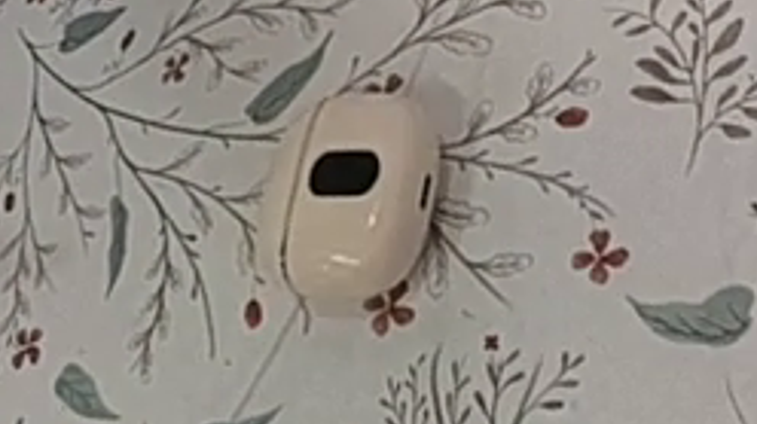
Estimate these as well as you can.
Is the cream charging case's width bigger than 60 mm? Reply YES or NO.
NO
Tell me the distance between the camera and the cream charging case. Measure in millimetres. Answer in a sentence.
It's about 246 mm away.
